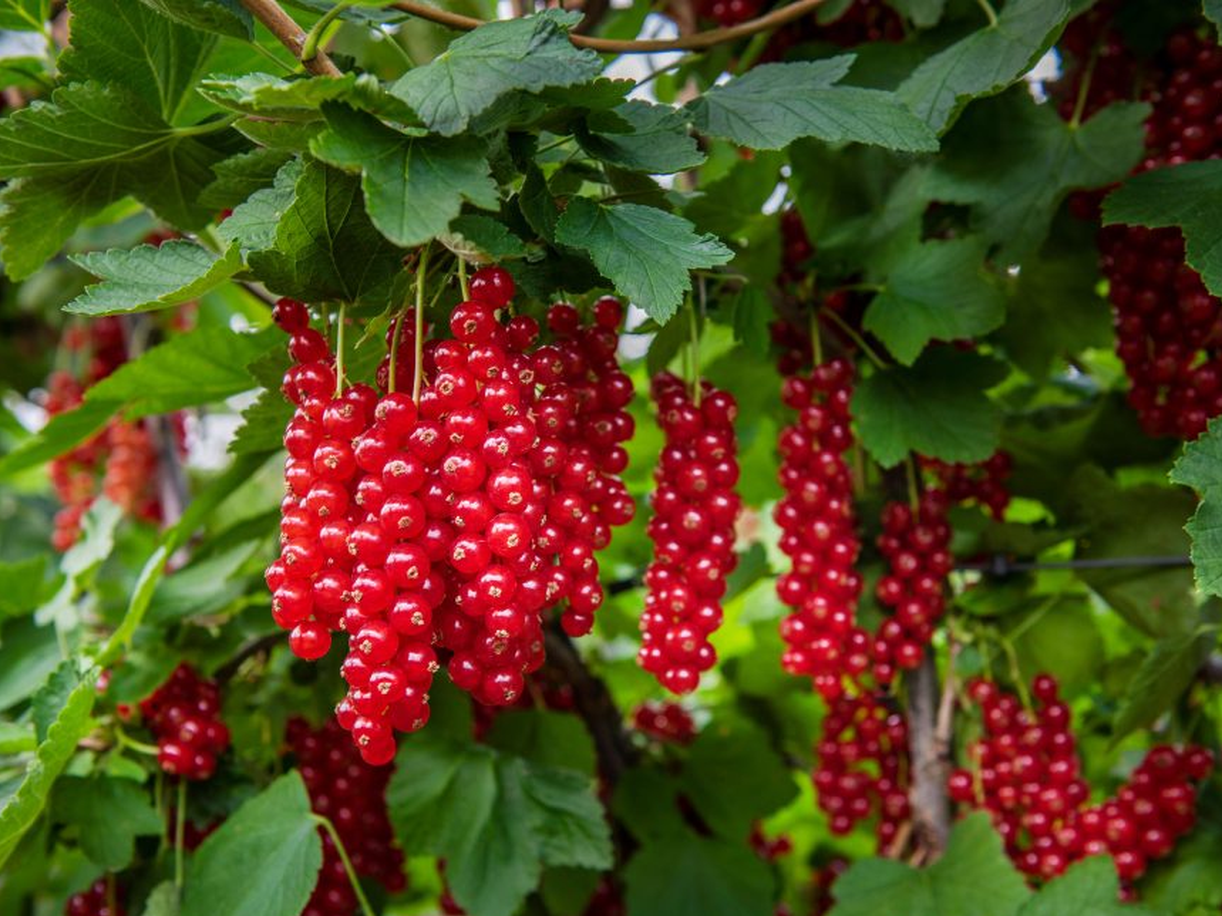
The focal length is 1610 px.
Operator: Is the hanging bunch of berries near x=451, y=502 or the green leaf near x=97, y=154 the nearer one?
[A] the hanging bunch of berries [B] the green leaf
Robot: A
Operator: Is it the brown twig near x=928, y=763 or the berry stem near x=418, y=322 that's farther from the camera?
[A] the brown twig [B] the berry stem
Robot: A
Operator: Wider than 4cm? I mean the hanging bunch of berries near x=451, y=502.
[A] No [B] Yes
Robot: B
